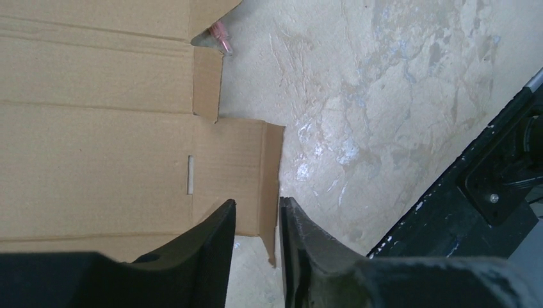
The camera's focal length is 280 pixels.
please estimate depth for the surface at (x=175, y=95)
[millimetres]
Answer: approx. 201 mm
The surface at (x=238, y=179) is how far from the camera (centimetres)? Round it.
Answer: approx. 22 cm
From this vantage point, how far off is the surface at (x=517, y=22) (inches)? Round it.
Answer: approx. 11 in
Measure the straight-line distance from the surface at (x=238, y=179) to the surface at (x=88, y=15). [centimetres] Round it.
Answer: approx. 15 cm
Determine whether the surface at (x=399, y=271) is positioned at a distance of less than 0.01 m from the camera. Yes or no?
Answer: no
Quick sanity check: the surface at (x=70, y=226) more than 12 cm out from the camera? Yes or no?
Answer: yes
